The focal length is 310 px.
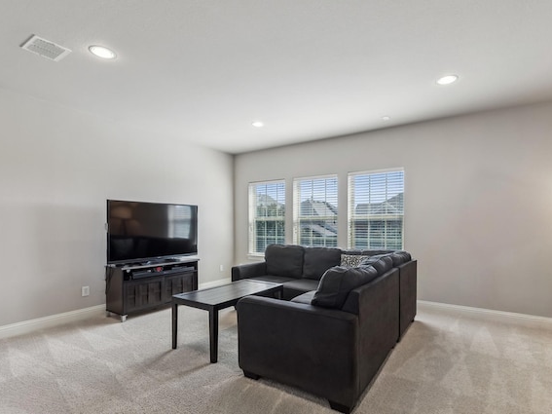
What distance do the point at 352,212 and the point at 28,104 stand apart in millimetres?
4535

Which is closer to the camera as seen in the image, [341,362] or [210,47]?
[341,362]

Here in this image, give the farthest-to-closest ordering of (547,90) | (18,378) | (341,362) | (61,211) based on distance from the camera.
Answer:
(61,211) > (547,90) > (18,378) > (341,362)

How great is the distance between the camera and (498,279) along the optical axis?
3.85 metres

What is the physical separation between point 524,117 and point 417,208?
1670mm

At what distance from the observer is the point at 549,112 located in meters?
3.62

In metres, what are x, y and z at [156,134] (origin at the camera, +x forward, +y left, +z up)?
(5.02, 1.91, 1.15)

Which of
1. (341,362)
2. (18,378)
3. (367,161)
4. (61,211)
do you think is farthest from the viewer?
(367,161)

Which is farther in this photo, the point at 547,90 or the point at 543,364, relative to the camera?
the point at 547,90

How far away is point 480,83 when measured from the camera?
3.16 metres

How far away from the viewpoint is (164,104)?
12.4ft

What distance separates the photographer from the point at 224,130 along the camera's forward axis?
480 cm

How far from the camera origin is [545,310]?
3.59m

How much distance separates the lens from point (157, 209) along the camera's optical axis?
451cm

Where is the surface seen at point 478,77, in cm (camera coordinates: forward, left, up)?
(303, -200, 128)

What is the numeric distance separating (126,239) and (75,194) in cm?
84

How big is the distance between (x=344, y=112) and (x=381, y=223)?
6.03ft

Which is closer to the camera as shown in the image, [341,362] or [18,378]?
[341,362]

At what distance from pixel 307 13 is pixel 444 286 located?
383 cm

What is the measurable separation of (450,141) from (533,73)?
1330 millimetres

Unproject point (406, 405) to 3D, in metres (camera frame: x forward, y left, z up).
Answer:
(2.07, -0.88, -1.34)

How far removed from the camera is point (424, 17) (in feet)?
6.98

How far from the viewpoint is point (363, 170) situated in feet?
16.2
